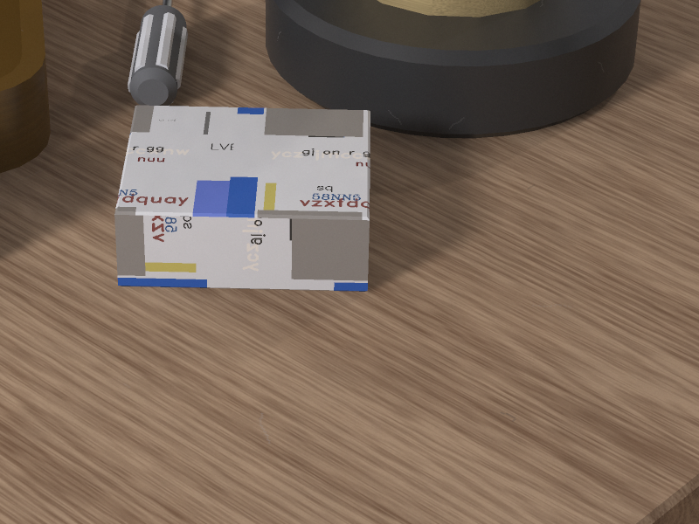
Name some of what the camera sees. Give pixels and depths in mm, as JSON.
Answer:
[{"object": "screwdriver", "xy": [158, 56], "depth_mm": 774}]

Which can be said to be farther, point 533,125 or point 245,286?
point 533,125

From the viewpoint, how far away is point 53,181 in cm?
73.6

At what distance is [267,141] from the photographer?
0.706 meters

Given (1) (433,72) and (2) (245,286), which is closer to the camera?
(2) (245,286)

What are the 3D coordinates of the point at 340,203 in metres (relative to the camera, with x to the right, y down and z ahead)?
(-0.003, -0.018, 0.675)

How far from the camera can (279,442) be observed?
62.0cm

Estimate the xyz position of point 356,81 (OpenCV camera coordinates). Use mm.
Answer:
(3, -63, 759)

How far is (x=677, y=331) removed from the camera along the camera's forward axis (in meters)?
0.669

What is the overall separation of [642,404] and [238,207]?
138 mm

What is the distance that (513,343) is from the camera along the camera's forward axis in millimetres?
662

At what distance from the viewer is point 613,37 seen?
76.9 cm

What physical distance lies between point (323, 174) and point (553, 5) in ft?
0.441

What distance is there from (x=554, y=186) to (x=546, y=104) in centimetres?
3.7

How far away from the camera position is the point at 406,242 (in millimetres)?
708

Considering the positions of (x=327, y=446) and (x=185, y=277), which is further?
(x=185, y=277)

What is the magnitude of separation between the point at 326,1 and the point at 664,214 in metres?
0.146

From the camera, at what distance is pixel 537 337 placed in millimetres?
665
